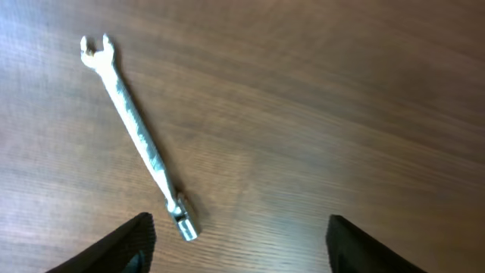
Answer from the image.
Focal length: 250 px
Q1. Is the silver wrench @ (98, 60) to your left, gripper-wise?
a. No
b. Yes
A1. b. Yes

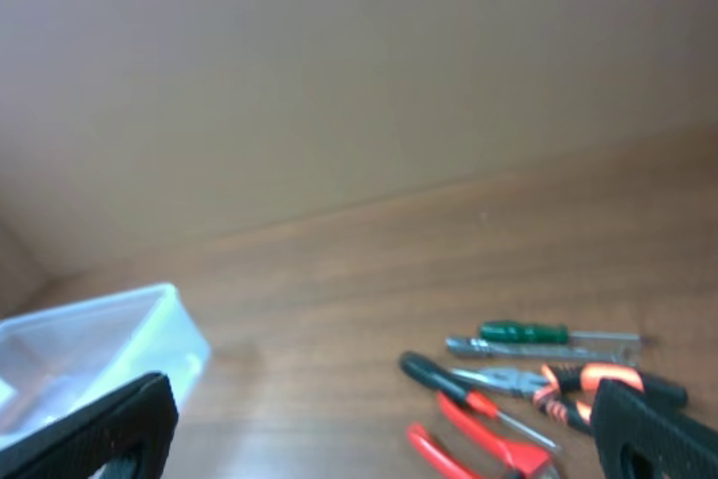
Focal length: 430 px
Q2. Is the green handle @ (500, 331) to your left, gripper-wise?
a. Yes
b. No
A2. b. No

